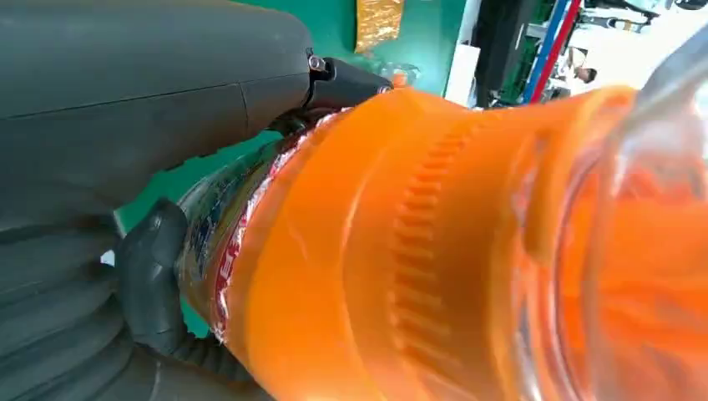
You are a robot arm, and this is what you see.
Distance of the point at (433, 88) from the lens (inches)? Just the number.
31.5
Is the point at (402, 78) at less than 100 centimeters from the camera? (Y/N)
Y.
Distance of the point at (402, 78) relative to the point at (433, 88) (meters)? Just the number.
0.270
